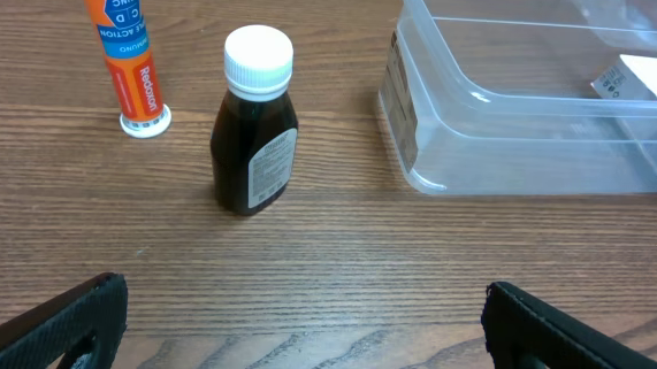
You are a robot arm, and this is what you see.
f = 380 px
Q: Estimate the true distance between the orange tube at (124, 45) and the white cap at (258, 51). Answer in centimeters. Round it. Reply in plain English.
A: Close to 10 centimetres.
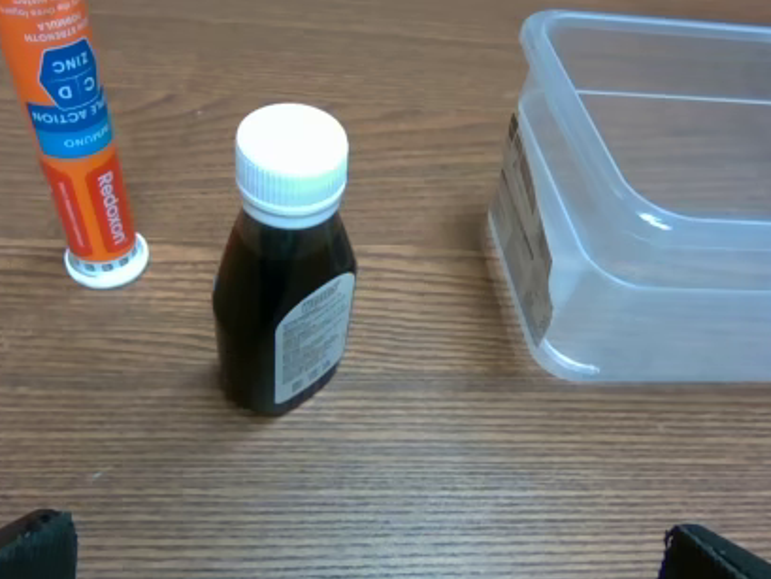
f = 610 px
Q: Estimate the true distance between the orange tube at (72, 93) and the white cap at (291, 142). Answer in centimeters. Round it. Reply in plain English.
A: Close to 9 centimetres.
